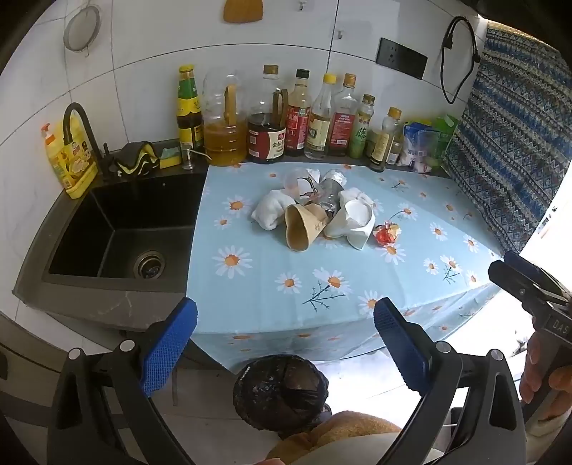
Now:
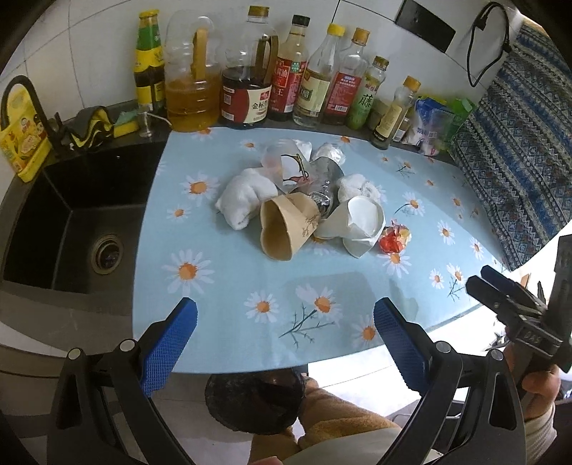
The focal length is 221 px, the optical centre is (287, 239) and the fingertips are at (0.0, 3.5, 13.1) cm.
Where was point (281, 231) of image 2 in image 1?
[301, 227]
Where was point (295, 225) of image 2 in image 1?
[310, 222]
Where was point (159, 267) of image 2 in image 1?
[210, 258]
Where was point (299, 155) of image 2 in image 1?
[310, 177]
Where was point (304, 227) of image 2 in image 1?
[316, 224]
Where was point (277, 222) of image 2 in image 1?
[297, 221]
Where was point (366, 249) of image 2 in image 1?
[364, 240]
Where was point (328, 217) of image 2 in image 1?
[333, 218]
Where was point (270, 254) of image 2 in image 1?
[292, 246]
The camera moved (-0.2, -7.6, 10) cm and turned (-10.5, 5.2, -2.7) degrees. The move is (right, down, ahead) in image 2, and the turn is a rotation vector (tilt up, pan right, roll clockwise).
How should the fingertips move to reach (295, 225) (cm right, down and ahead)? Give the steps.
Match in image 1: (310, 222)
Lens distortion: small
With the camera's turn undone = (310, 222) rotated by (10.5, -5.2, 2.7) degrees = (292, 181)
Parallax in y = 181 - 225 = -44 px
Pixels from centre = 181 - 239 = -58 px
Depth = (focal length × move down - pixels from centre × move ahead) / parallax = (221 × (-7.6) - (-58) × 10) / (-44) = (-1679.6 - (-580)) / (-44) = -1099.6 / (-44) = 25.0 cm
Right of the camera = (x - centre x) × depth / focal length = (295 - 287) × 25.0 / 221 = 0.9 cm
Down from the camera = (y - centre y) × depth / focal length = (225 - 239) × 25.0 / 221 = -1.6 cm
Offset = (right, down, depth) - fingertips = (0.9, -1.6, 25.0) - (0.0, 3.5, 13.1) = (0.9, -5.1, 11.9) cm
Would closing now pinch that exact spot? no
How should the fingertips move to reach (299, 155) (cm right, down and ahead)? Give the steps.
Match in image 1: (310, 177)
Lens distortion: too large to triangulate
Estimated depth ≈ 31.1 cm
Right of the camera ≈ 1.9 cm
Down from the camera ≈ -12.4 cm
Offset = (right, down, depth) - fingertips = (1.9, -12.4, 31.1) - (0.0, 3.5, 13.1) = (1.9, -15.9, 18.0) cm
Would closing now pinch that exact spot? no
